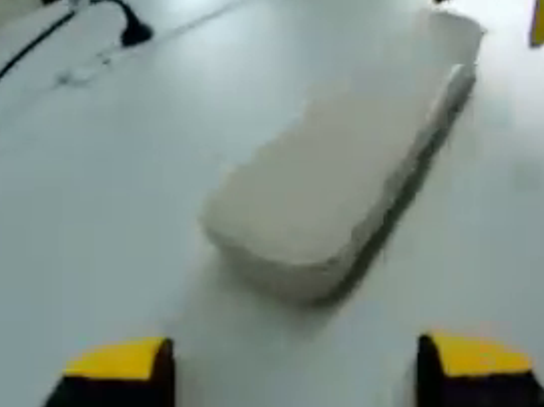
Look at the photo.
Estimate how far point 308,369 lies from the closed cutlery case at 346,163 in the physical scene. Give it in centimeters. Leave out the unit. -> 7.7
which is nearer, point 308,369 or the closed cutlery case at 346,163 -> point 308,369
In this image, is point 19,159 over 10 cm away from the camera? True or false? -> True.
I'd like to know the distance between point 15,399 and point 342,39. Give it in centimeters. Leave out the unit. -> 33.5
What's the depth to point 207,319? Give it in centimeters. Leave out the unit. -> 14.9
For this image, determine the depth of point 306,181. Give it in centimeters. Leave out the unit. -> 15.3
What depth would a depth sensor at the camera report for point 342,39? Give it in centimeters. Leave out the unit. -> 32.9
